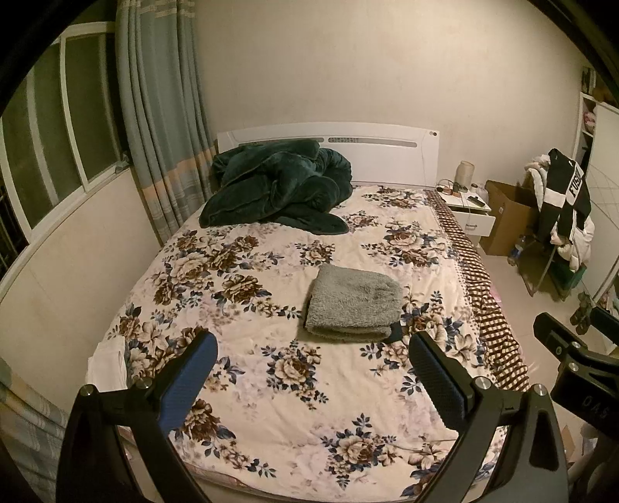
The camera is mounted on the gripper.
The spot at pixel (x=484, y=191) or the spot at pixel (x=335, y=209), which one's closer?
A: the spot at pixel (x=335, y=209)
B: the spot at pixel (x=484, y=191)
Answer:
A
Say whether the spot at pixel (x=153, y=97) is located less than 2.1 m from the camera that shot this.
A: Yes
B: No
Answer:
A
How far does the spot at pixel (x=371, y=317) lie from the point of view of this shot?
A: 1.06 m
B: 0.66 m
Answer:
B
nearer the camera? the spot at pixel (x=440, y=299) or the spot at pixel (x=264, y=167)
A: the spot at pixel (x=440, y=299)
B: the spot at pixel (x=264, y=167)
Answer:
A
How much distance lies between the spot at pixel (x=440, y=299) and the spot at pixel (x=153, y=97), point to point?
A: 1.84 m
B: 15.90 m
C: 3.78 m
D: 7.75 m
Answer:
A
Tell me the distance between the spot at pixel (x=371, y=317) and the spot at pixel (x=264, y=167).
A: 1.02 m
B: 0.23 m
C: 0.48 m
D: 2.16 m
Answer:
A
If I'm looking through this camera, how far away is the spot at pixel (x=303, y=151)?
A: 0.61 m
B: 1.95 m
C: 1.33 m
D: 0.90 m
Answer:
C
